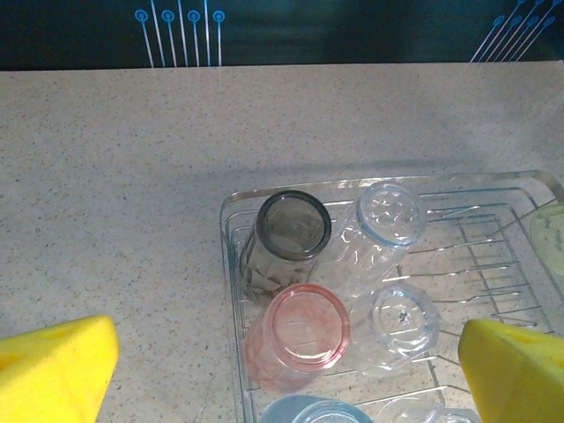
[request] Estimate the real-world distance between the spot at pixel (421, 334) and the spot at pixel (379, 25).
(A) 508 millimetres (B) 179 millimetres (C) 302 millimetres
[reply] (A) 508 millimetres
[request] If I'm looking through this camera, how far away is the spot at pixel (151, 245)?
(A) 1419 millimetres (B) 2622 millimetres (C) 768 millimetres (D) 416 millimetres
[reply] (D) 416 millimetres
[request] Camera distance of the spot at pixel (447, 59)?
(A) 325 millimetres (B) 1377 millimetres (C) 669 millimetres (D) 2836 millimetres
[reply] (C) 669 millimetres
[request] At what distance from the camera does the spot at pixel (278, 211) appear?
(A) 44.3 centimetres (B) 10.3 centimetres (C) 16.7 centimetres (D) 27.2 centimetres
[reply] (D) 27.2 centimetres
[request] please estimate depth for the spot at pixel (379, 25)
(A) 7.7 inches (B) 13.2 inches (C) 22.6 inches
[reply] (C) 22.6 inches
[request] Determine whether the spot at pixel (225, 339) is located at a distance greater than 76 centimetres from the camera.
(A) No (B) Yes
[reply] (A) No
